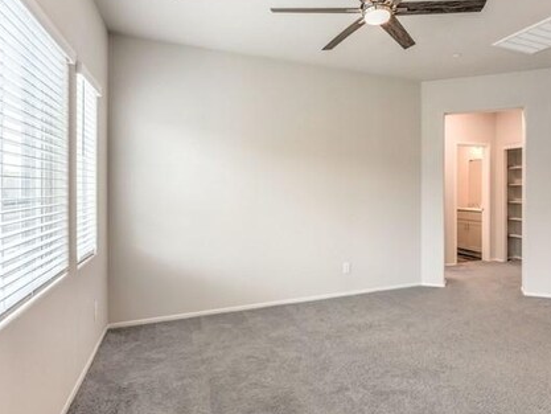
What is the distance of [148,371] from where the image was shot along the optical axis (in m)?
2.84

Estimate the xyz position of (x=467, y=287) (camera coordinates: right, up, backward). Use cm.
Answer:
(252, -106, -468)

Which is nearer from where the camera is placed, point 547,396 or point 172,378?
point 547,396

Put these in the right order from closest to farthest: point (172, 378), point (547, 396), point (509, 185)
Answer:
point (547, 396)
point (172, 378)
point (509, 185)

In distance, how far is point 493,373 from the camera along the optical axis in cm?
247

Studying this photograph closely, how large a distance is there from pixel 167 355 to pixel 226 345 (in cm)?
45

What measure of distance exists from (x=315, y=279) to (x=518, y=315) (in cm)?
219

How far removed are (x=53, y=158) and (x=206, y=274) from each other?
6.82ft

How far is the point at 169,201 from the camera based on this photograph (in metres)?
3.91

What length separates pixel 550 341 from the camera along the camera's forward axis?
2911 mm

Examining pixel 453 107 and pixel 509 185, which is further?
pixel 509 185

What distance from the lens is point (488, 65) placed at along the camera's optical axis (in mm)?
4058

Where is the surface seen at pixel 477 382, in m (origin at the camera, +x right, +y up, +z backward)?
(1.35, -1.17, -2.37)

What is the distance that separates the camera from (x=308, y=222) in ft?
14.4

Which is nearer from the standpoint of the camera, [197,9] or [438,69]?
[197,9]

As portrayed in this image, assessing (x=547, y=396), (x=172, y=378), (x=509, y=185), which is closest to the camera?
(x=547, y=396)

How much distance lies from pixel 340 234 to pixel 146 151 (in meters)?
2.31

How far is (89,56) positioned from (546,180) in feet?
15.8

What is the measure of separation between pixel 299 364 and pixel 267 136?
2397 mm

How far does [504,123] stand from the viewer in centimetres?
636

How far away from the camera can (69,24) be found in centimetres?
242

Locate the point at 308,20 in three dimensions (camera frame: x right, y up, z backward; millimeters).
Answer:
(291, 1573, -3141)

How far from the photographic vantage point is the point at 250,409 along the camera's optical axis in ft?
7.44
